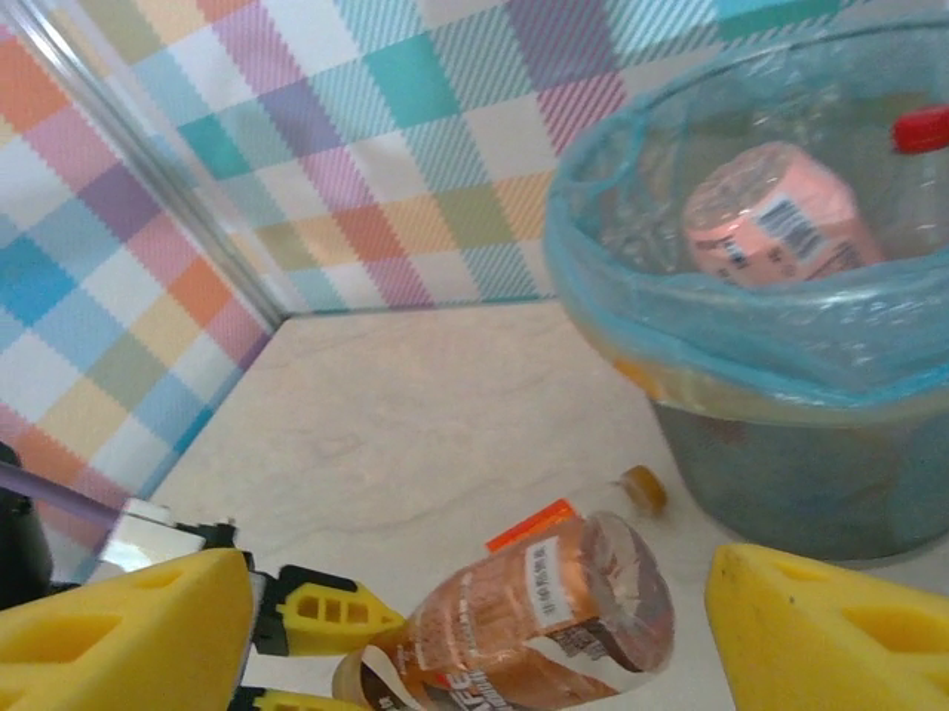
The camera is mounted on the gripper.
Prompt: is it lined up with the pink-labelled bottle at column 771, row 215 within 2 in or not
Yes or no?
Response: No

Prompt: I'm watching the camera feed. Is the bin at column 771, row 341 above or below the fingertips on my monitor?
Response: Above

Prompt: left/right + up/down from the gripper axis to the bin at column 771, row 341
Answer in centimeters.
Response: 12.4 right, 2.8 down

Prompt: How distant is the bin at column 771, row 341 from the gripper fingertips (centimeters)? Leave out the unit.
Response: 19.8

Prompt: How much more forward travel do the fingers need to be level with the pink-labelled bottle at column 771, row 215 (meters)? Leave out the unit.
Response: 0.186

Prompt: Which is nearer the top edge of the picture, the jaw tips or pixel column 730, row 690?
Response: The jaw tips

